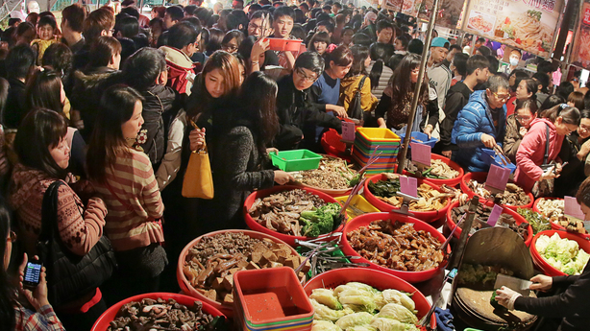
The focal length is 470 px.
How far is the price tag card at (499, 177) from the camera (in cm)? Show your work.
Edge pixels: (501, 166), (493, 193)
Physical size ≈ 28.6 cm
Size in the image = √((501 − 493)² + (193 − 166)²) = 28 px
Distance from the camera = focal length × physical size / size in the image = 470 × 28.6 / 28 = 480.1 cm
